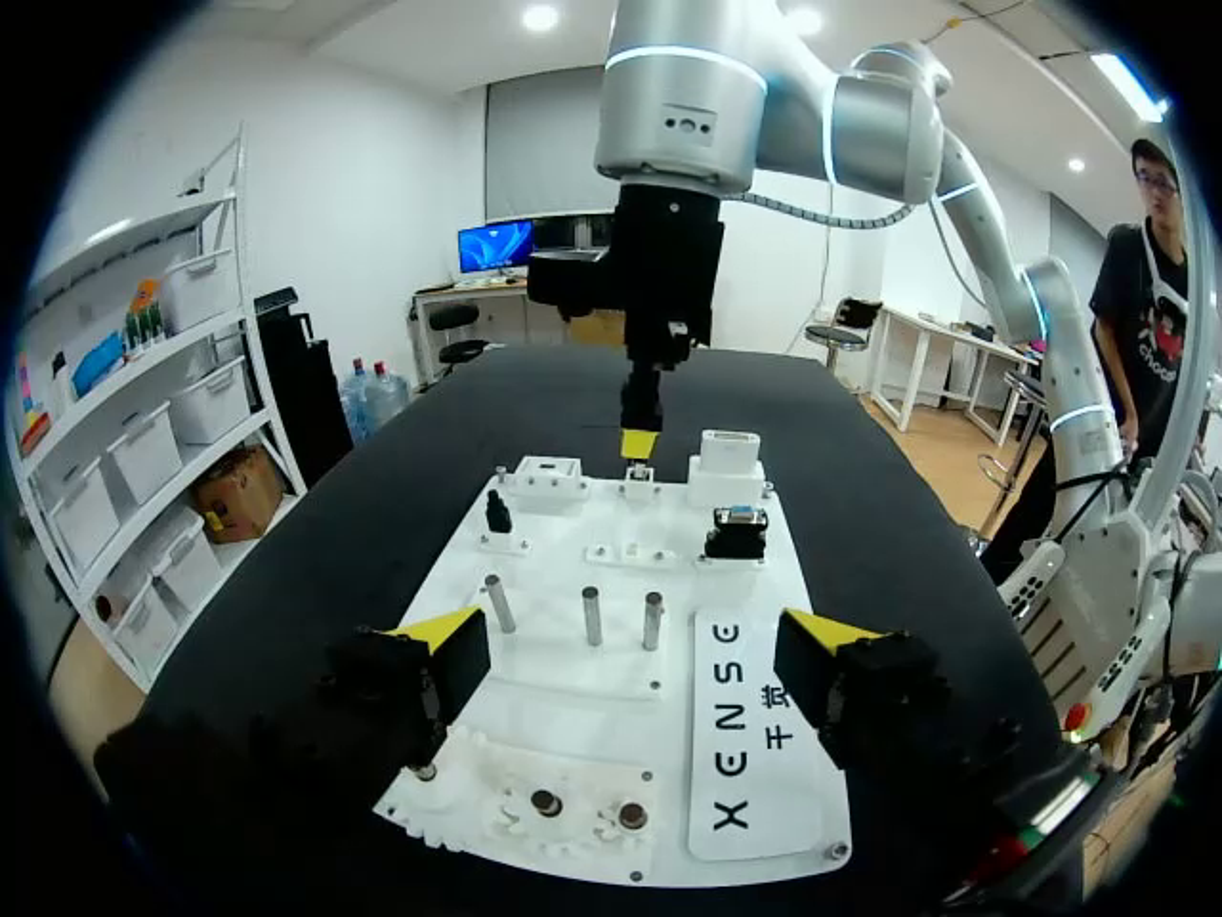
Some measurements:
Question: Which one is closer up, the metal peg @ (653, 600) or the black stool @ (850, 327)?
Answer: metal peg

